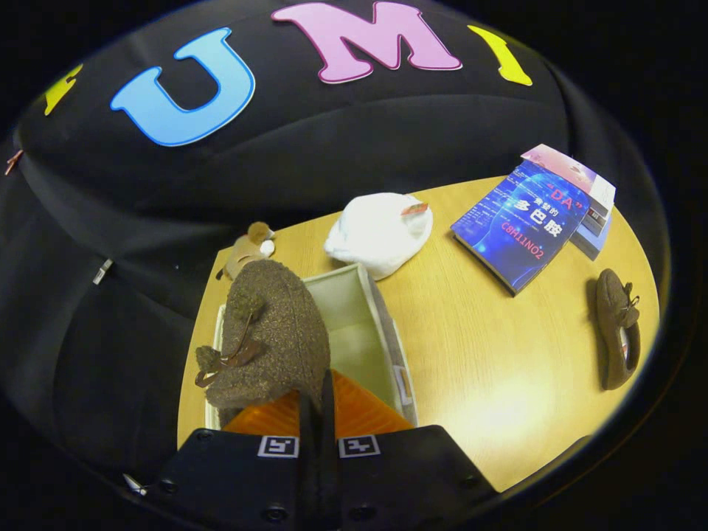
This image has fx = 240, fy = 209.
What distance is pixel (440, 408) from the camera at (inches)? 10.1in
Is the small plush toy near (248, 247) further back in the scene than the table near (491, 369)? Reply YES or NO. YES
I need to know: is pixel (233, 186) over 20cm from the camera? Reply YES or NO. YES
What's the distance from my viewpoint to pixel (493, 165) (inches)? 22.3in
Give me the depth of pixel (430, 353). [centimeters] 31.8cm
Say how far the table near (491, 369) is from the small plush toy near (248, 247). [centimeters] 54.1cm
